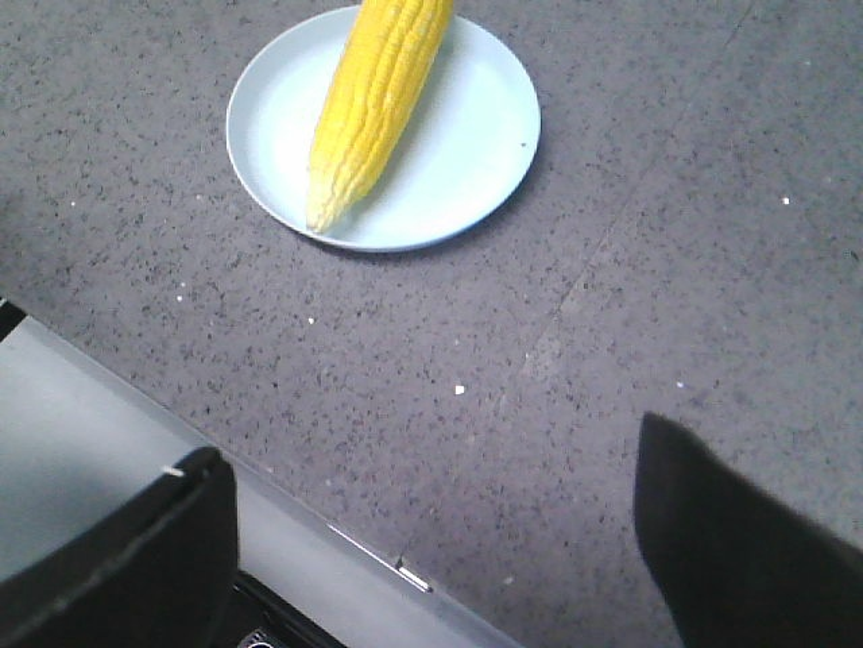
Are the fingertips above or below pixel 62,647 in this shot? above
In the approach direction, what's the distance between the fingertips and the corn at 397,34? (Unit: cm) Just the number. 30.1
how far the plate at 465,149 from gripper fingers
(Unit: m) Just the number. 0.314
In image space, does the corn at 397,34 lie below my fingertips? no
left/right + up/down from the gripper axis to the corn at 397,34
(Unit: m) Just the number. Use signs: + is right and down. -0.022, -0.083
